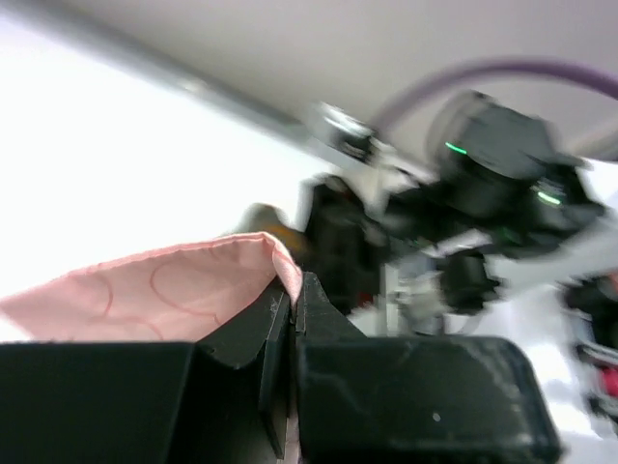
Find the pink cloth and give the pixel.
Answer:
(173, 290)

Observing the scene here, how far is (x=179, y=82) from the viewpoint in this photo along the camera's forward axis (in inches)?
23.18

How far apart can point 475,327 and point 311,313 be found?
0.670 meters

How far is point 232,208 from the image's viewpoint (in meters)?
0.545

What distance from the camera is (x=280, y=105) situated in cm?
71.8

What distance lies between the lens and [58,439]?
0.029m

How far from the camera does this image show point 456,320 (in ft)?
2.162

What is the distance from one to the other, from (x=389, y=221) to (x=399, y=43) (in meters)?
0.452

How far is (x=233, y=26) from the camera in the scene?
0.582 metres

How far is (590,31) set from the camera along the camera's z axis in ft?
1.938

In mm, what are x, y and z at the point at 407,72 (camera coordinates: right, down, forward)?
(169, -287, 656)

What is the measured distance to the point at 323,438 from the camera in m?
0.029

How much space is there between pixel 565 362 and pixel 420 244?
0.735m

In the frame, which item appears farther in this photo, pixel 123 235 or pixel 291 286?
pixel 123 235

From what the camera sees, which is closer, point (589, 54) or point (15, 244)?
point (15, 244)

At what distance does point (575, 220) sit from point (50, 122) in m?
0.563

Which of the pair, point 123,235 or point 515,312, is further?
point 515,312

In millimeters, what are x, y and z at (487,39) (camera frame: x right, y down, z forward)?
(283, -319, 602)
